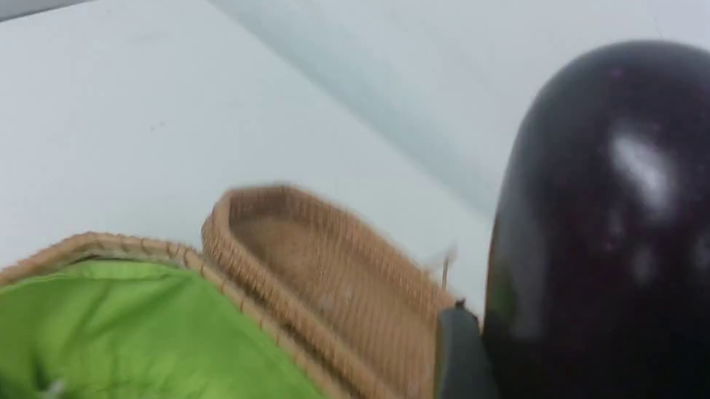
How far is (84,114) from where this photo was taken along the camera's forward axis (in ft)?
2.07

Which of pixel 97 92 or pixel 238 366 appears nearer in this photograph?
pixel 238 366

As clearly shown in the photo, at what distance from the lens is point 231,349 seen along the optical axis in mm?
365

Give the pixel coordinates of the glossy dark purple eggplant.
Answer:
(640,212)

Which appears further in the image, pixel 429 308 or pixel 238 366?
pixel 429 308

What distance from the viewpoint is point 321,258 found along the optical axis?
0.49m

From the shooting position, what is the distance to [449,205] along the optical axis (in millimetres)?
662

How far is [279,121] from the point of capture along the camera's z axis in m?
0.70

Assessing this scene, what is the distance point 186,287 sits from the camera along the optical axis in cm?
35.7

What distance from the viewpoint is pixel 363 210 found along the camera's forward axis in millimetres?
624

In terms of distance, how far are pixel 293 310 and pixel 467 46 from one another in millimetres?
331

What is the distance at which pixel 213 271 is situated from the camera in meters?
0.35

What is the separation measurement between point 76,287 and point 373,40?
0.42m

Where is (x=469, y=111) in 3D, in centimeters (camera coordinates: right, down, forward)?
(10.7, -8.2, 62.2)

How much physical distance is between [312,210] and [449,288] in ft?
0.48

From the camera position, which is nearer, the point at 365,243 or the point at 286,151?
the point at 365,243

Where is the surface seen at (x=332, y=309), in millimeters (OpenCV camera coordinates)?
(-16, 77, 460)

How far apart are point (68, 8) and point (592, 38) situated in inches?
22.87
